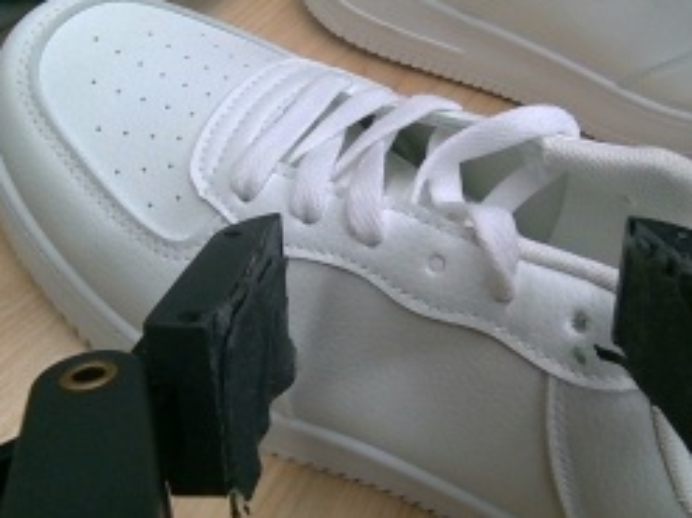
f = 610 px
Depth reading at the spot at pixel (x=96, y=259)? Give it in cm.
15.9 cm

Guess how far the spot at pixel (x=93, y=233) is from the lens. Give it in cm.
15.7 cm

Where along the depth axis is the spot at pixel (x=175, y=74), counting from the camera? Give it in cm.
16.7 cm

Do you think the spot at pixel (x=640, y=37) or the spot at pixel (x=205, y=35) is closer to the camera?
the spot at pixel (x=205, y=35)

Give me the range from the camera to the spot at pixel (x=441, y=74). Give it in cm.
27.9 cm

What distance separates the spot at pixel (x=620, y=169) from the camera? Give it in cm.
13.8 cm

